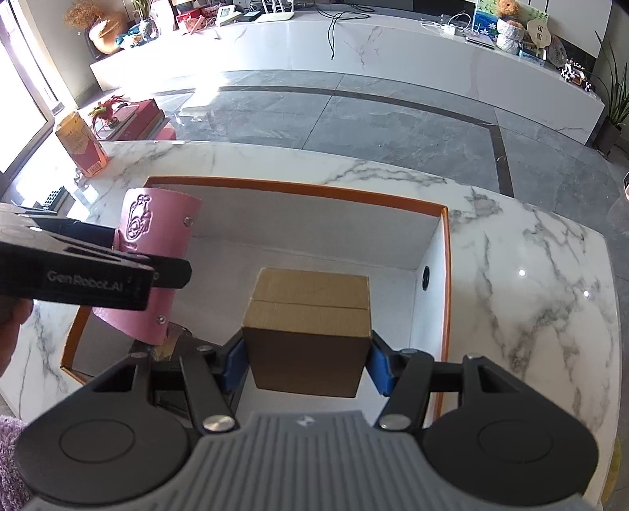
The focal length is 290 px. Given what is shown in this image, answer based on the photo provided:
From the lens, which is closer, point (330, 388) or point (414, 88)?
point (330, 388)

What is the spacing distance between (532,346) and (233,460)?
1.172ft

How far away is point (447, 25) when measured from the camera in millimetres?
1045

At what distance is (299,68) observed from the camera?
141.4 centimetres

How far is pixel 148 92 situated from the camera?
5.377 ft

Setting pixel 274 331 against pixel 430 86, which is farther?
pixel 430 86

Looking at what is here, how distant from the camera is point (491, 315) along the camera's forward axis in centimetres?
29.5

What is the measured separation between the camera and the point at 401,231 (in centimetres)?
27.0

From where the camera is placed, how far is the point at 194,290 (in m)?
0.332

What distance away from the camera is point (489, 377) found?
0.243 ft

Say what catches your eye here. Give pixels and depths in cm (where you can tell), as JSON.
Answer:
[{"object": "brown cardboard box", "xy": [309, 328], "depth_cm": 10.8}, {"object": "pink card holder", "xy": [161, 225]}, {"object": "orange-rimmed box", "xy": [297, 190], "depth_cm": 25.5}]

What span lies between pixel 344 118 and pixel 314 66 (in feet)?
1.658

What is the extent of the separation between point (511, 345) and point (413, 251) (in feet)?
0.529

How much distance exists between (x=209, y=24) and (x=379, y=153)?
1.378 meters

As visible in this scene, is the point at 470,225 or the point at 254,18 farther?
the point at 254,18

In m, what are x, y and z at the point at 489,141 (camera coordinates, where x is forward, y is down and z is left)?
(1.054, -0.491, -0.744)

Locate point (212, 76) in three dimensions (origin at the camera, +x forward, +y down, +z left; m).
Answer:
(1.558, -1.124, 0.625)

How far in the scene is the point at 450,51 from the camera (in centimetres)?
106.0
